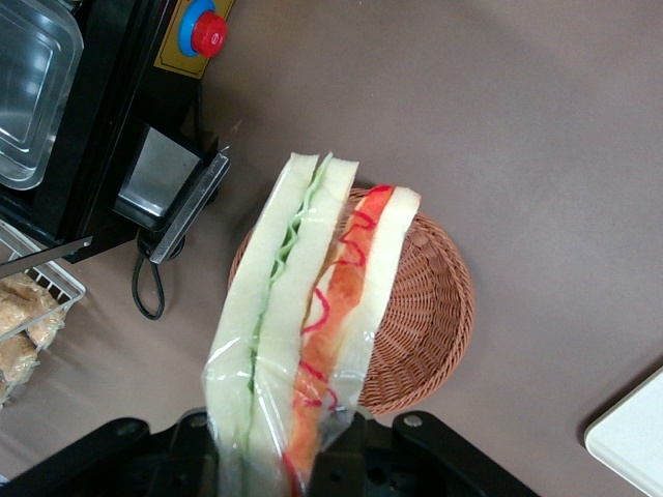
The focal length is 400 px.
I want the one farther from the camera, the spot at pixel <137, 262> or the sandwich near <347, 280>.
For the spot at pixel <137, 262> versus the sandwich near <347, 280>, the deeper object is the spot at pixel <137, 262>.
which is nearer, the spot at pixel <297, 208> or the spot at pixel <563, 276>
Comparing the spot at pixel <297, 208> with the spot at pixel <563, 276>, the nearer to the camera is the spot at pixel <297, 208>.
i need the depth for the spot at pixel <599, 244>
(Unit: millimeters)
From where the picture was taken, the spot at pixel <599, 244> is about 464 millimetres away.
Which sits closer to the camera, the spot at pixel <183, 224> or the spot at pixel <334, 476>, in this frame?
In this photo, of the spot at pixel <183, 224> and the spot at pixel <334, 476>, the one closer to the camera is the spot at pixel <334, 476>.
